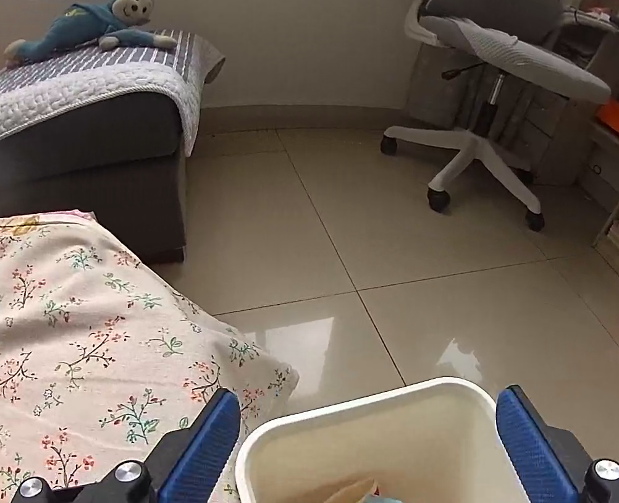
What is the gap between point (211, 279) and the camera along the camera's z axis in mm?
723

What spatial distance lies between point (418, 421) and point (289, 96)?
1136 mm

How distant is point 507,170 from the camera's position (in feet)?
3.311

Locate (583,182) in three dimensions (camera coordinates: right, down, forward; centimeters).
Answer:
(114.7, -33.3, 130.8)

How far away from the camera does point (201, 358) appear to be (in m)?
0.304

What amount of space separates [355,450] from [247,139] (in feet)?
3.475

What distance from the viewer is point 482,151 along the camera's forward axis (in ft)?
3.454

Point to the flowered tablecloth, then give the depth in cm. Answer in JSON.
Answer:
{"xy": [86, 330], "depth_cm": 30.6}

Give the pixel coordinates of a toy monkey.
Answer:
(92, 25)

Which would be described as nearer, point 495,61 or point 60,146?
point 60,146

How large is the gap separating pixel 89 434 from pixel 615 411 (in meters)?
0.876

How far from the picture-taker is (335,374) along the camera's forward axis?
0.595m

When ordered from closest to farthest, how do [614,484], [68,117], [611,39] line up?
[614,484]
[68,117]
[611,39]

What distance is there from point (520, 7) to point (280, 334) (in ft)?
3.761

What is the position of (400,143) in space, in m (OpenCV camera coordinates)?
(0.307, -0.385, 1.273)

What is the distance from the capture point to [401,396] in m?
0.284

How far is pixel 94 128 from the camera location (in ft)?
1.600

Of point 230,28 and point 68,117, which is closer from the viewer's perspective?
point 68,117

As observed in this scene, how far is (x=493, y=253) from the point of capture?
2.888ft

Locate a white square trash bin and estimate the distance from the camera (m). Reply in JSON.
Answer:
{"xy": [438, 398], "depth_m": 0.297}
